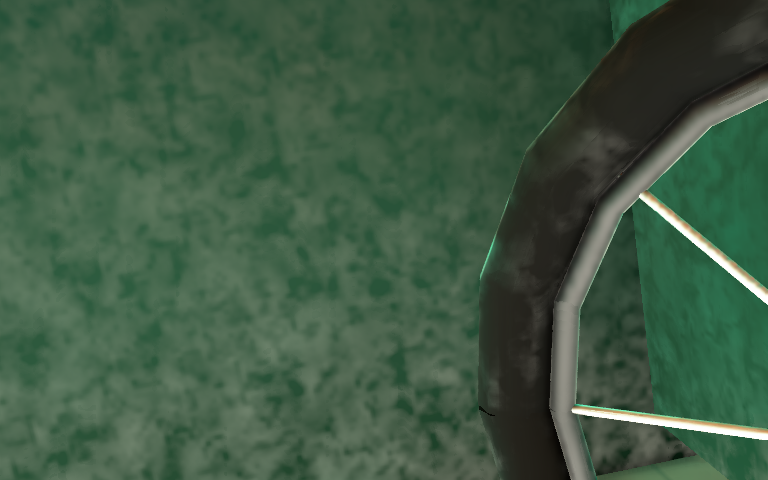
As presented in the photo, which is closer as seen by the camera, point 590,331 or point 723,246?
point 723,246

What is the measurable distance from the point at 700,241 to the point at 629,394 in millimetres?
637

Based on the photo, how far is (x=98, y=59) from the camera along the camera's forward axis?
940 millimetres

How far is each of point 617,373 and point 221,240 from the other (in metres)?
0.615

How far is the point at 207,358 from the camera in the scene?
101.0cm

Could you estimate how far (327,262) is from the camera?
3.310ft

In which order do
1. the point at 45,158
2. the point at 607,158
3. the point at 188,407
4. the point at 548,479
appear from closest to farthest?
the point at 607,158 → the point at 548,479 → the point at 45,158 → the point at 188,407

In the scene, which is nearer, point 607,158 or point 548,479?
point 607,158

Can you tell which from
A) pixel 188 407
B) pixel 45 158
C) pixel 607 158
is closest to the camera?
pixel 607 158

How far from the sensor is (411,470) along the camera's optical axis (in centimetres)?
106.5

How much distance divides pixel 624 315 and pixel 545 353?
0.515 m

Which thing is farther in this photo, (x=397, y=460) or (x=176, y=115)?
(x=397, y=460)

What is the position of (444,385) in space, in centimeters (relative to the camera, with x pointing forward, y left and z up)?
(105.2, -8.9, -21.3)

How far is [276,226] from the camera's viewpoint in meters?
0.994

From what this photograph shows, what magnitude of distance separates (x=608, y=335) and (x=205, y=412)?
1.965 ft

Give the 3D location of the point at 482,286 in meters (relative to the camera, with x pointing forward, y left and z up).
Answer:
(0.607, -0.083, -0.039)

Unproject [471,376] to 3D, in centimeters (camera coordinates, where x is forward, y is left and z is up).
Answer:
(105.4, -12.9, -20.1)

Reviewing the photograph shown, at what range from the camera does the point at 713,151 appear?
72.6 centimetres

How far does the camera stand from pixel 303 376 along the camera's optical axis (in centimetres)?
102.8

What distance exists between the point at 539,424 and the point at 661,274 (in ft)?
1.202

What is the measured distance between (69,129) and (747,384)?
2.853ft

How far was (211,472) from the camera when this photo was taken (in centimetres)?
103.3

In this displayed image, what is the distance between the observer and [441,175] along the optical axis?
39.71 inches
